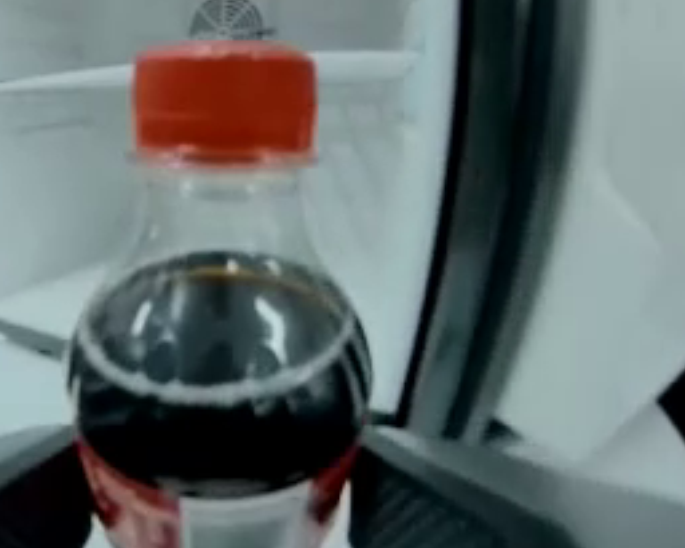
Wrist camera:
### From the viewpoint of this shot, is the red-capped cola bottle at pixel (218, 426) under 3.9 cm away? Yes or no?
no

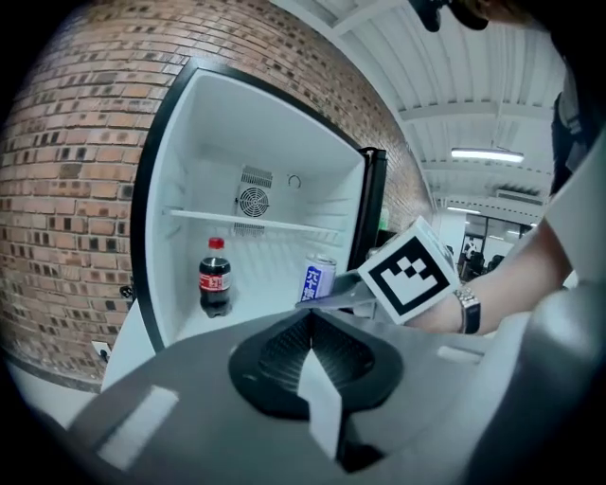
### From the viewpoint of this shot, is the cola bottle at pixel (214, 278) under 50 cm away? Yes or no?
yes

